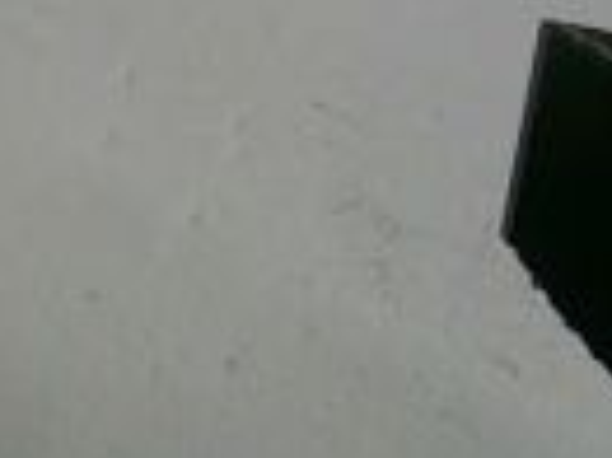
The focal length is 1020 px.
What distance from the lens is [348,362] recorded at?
0.638 ft

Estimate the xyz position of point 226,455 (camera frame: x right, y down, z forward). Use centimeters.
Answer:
(-1.4, 3.8, 17.9)

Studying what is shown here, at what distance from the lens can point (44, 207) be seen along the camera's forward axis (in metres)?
0.203

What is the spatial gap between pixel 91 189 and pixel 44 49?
4.5cm

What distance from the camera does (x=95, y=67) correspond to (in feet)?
0.753

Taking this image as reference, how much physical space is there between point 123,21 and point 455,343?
10.7 cm

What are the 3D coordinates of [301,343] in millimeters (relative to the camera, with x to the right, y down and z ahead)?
(-2, 21, 195)

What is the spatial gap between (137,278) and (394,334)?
4.9cm

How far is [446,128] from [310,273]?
51 millimetres

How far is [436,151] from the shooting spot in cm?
23.0

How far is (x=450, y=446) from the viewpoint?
0.188 m

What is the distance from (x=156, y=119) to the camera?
8.78 inches

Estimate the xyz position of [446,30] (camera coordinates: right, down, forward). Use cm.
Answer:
(3.2, -4.8, 25.5)

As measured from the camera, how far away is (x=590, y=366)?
20.3cm

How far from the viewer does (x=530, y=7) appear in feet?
0.868

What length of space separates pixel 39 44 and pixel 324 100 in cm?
6.7

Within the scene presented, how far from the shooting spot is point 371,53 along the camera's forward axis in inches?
9.67

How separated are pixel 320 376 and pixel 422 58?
0.090 metres
